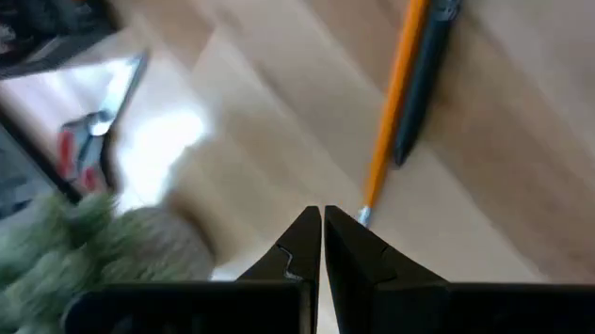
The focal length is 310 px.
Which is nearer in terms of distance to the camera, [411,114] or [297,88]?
[411,114]

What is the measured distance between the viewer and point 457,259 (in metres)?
0.156

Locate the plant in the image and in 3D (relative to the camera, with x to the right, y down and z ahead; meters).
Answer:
(81, 251), at (-0.121, 0.048, 0.170)

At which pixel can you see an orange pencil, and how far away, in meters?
(392, 119), 0.137 meters

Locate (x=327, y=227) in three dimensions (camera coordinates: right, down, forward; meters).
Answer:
(0.009, 0.018, 0.091)

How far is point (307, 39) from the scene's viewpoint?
0.464 feet

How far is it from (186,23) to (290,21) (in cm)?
6.6

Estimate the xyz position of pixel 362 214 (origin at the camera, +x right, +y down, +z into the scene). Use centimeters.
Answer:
(3.7, 2.6, 17.1)

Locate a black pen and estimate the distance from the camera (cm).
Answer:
(425, 82), 12.0 cm

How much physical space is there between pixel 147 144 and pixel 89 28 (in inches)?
3.39

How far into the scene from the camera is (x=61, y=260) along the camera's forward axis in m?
0.163

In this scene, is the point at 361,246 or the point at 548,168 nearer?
the point at 361,246

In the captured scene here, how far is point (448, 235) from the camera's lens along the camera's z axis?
0.499 ft

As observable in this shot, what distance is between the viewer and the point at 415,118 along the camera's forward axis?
0.423 ft

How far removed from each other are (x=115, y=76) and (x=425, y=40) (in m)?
0.211

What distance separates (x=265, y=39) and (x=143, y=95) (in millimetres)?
115

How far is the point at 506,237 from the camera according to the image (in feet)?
0.453

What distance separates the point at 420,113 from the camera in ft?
0.418

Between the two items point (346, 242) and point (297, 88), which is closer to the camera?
point (346, 242)

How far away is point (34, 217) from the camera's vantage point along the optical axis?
17.2cm
